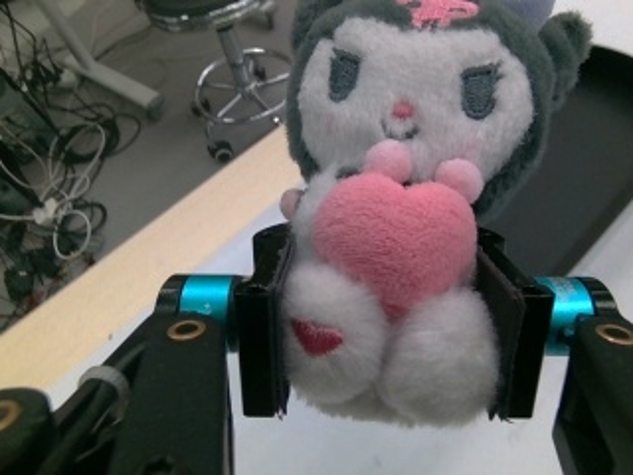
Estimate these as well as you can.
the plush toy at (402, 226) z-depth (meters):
0.07
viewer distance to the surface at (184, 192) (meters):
1.24
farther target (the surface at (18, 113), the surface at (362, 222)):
surface at (18, 113)
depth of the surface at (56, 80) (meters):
1.56
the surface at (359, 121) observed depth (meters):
0.08
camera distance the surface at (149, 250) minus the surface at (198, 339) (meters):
0.31
